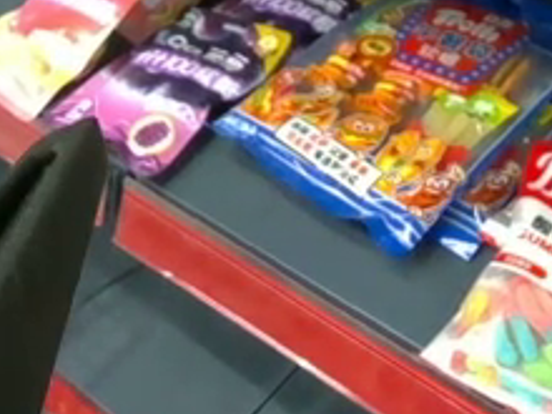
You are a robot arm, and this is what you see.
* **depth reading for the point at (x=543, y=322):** 41.9 cm
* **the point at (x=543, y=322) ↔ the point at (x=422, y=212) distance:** 9.2 cm
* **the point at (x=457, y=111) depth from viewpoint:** 51.8 cm
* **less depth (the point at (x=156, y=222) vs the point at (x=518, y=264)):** the point at (x=518, y=264)
